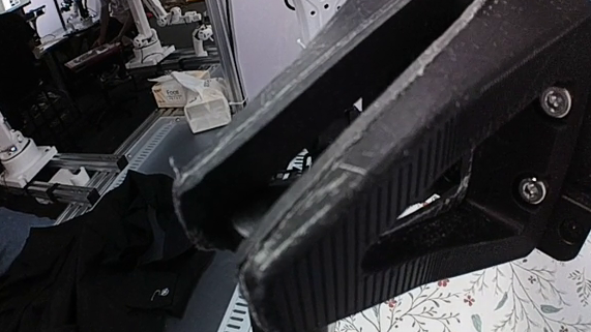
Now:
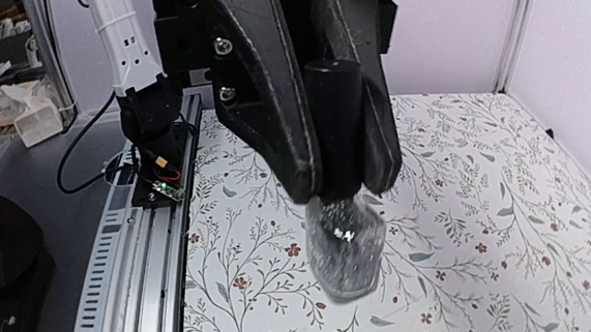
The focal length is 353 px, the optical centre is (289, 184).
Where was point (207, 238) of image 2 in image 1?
hidden
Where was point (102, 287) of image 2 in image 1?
hidden
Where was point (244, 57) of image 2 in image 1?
moved
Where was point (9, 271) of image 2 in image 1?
[171, 247]
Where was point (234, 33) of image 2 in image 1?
moved
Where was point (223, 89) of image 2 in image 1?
moved
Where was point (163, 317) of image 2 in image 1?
hidden
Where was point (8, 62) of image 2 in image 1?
[173, 46]
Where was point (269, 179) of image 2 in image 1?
hidden
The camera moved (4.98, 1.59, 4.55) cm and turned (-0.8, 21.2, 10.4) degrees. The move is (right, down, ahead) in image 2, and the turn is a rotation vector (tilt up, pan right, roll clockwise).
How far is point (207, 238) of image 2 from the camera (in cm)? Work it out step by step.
Same point in image 1: hidden, so can't triangulate
Depth ≈ 44.0 cm
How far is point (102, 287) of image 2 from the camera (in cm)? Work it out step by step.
Same point in image 1: hidden, so can't triangulate
Depth ≈ 38.3 cm
